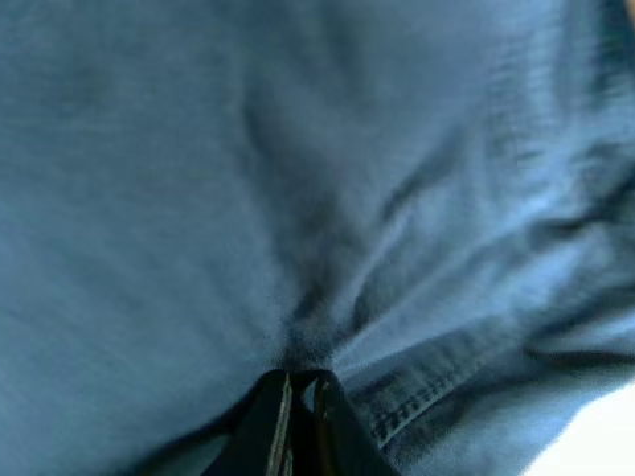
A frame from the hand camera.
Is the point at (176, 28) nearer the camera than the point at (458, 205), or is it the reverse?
point at (176, 28)

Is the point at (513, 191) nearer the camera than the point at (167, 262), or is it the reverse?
point at (167, 262)

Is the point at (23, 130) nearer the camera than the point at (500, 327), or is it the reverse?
point at (23, 130)

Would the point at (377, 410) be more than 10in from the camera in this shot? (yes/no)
No.

